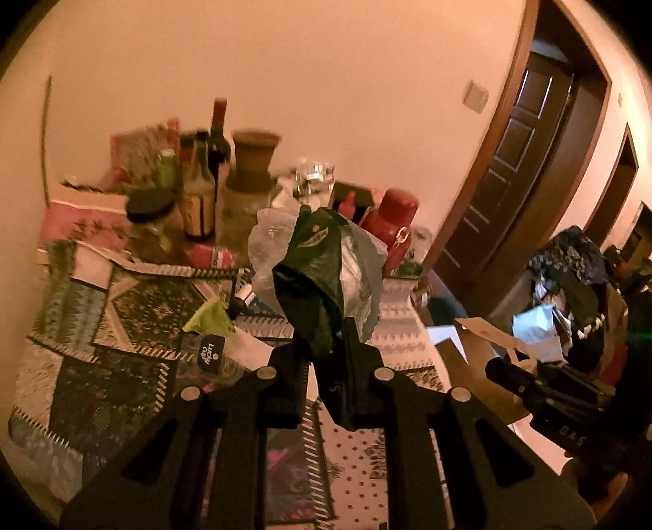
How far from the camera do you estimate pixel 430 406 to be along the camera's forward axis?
2.64 inches

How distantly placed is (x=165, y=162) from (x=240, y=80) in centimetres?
24.9

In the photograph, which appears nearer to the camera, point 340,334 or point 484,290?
point 340,334

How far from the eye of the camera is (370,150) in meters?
0.618

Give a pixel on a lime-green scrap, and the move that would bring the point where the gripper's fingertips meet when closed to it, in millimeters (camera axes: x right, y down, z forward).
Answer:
(210,320), offset (-175, 52, 211)

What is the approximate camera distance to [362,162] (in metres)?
0.638

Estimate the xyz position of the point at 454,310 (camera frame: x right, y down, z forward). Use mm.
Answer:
(895, 330, 1564)

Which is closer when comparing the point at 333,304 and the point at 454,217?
the point at 333,304

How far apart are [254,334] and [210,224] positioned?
24.8 cm

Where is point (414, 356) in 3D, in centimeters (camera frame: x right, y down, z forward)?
(15.1, 16.0, 39.2)

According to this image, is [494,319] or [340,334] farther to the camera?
[494,319]

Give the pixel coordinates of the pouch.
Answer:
(485, 347)

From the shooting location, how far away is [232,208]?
0.379 metres

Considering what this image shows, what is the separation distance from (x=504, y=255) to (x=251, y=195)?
1.534 m

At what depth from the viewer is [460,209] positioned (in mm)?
803

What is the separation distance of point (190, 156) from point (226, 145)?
0.086 meters

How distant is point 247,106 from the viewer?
0.478 m

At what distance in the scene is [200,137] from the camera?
35.9cm

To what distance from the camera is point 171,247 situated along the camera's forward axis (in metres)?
0.365

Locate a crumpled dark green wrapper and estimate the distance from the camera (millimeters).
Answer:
(316,277), 101 millimeters

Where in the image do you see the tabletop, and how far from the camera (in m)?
(122, 310), 0.308 m
